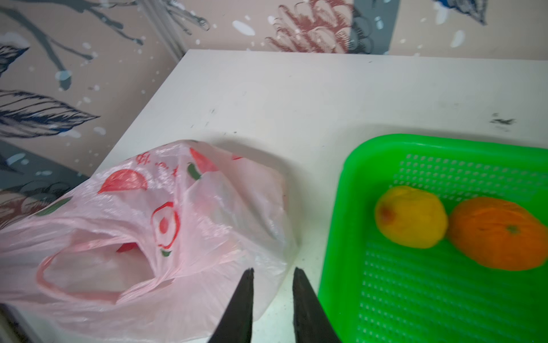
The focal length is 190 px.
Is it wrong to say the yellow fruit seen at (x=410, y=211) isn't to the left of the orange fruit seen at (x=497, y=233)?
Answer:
yes
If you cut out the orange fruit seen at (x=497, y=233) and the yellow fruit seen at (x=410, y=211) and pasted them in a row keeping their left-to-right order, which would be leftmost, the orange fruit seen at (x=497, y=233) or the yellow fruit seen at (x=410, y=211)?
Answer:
the yellow fruit
